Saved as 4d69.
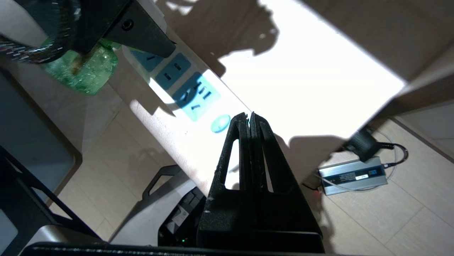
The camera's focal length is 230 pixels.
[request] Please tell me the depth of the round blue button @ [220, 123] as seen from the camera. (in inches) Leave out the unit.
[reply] 7.5
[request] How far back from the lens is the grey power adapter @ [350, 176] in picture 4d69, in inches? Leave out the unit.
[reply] 33.2
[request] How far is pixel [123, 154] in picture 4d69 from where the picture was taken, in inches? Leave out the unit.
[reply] 45.7
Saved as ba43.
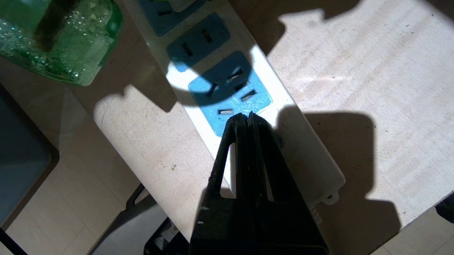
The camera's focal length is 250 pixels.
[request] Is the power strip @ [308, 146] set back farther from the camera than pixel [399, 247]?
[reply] no
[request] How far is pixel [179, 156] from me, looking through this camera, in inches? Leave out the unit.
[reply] 6.2
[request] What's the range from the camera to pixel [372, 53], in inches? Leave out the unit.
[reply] 4.8
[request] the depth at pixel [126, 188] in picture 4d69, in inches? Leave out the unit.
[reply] 44.2
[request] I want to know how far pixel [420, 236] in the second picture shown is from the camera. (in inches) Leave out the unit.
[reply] 29.7
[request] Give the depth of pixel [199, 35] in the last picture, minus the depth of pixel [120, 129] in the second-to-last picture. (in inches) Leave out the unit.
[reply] -40.9
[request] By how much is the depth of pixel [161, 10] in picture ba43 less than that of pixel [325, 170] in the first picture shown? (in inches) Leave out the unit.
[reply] 29.0
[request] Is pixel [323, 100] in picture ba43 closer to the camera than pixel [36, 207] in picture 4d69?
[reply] yes
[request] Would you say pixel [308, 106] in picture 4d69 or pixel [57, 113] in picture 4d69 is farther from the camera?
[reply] pixel [57, 113] in picture 4d69
